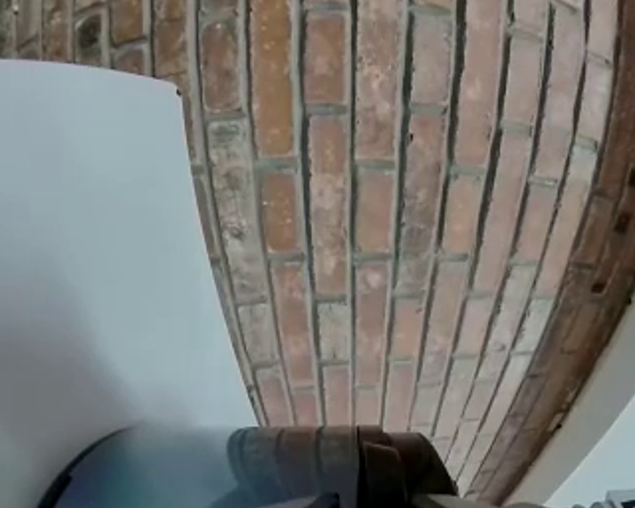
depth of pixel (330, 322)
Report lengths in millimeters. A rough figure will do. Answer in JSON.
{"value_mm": 441}
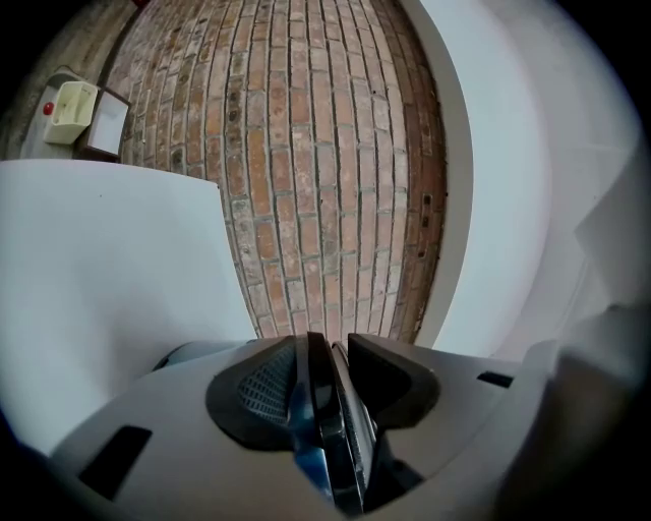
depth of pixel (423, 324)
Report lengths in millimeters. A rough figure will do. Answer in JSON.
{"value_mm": 573}
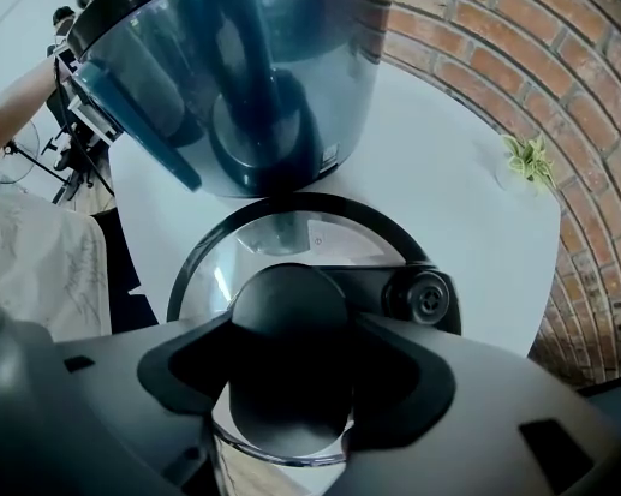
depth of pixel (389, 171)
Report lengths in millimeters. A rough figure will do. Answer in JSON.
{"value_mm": 196}
